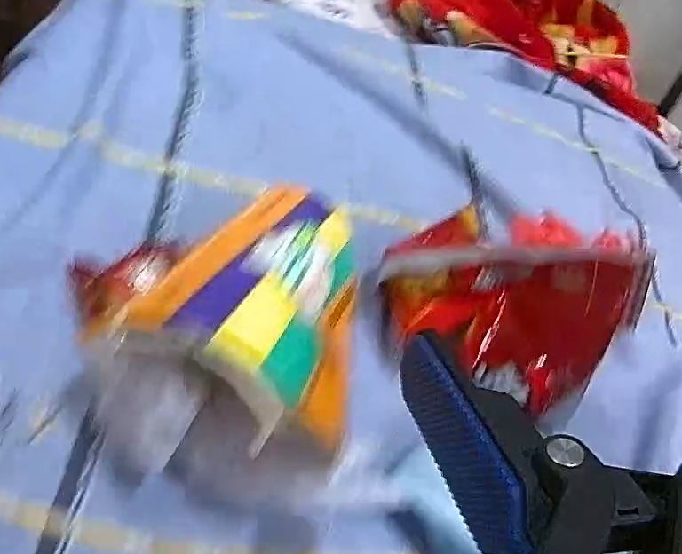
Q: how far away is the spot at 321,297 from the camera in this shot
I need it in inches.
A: ~6.3 in
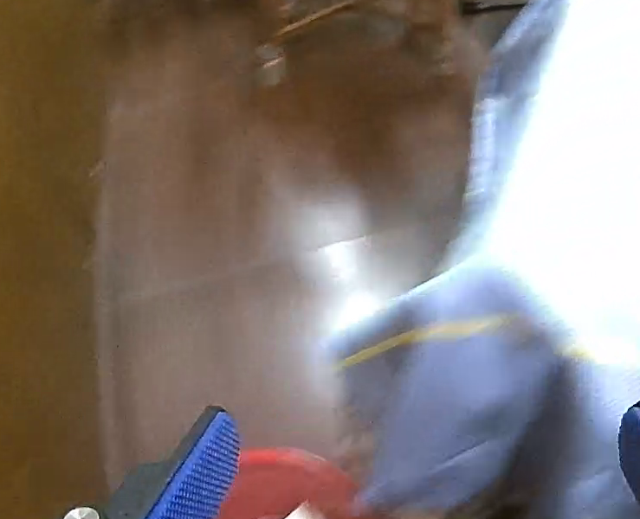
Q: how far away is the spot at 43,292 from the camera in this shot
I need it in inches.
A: ~23.3 in
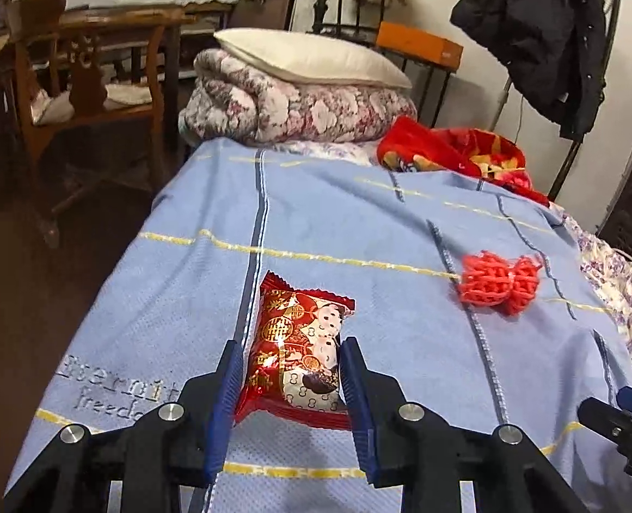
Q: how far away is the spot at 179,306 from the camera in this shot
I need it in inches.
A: ~7.7 in
